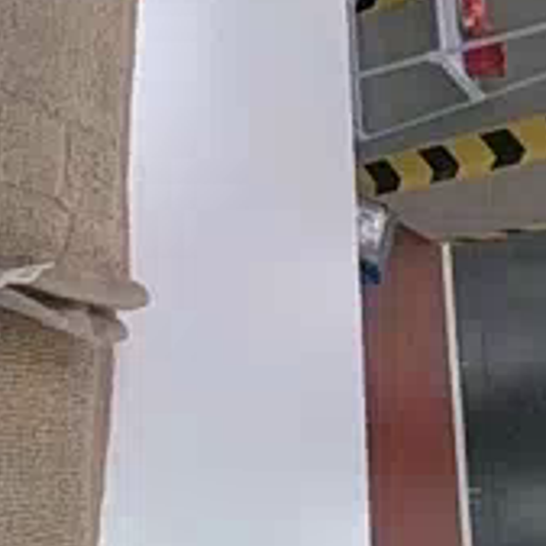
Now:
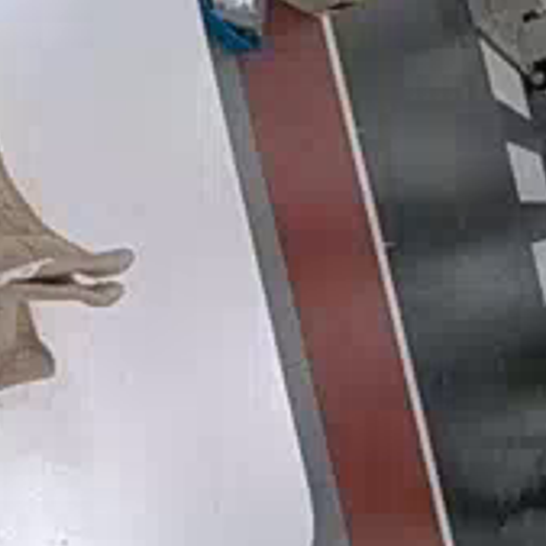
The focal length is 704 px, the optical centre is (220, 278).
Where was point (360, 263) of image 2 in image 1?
[440, 507]
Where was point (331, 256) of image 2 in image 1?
[411, 498]
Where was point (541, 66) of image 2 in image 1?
out of view
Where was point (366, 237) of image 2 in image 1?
[451, 477]
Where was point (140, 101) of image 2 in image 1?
out of view
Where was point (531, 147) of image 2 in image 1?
out of view
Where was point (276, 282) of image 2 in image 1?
hidden
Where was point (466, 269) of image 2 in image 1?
out of view
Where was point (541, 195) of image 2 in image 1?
out of view
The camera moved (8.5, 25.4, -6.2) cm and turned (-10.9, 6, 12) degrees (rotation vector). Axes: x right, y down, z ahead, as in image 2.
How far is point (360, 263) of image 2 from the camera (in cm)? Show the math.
Match in image 1: (440, 507)
Lens distortion: small
With the camera's turn undone = (440, 507) rotated by (10.9, -6, -12) degrees = (382, 323)
Parallax in y = 323 − 263 = 60 px
Pixels from centre = 323 − 278 = 45 px
Depth = (focal length × move down − pixels from centre × move ahead) / parallax = (704 × 25.4 − 45 × (-6.2)) / 60 = (17881.6 − (-279)) / 60 = 18160.6 / 60 = 302.7 cm
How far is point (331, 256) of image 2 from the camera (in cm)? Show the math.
Match in image 1: (411, 498)
Lens distortion: small
With the camera's turn undone = (411, 498) rotated by (10.9, -6, -12) degrees = (354, 321)
Parallax in y = 321 − 256 = 65 px
Pixels from centre = 321 − 278 = 43 px
Depth = (focal length × move down − pixels from centre × move ahead) / parallax = (704 × 25.4 − 43 × (-6.2)) / 65 = (17881.6 − (-266.6)) / 65 = 18148.2 / 65 = 279.2 cm
